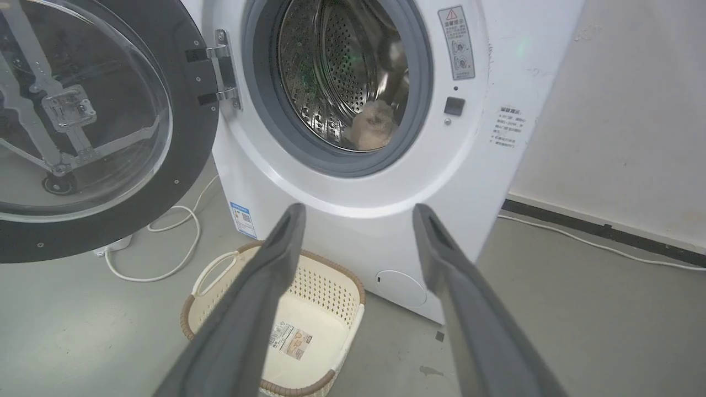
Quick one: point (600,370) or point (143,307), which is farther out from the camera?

Point (143,307) is more distant.

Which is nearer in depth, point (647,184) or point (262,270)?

I'd say point (262,270).

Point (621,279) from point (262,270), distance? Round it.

My estimate is 40 in.

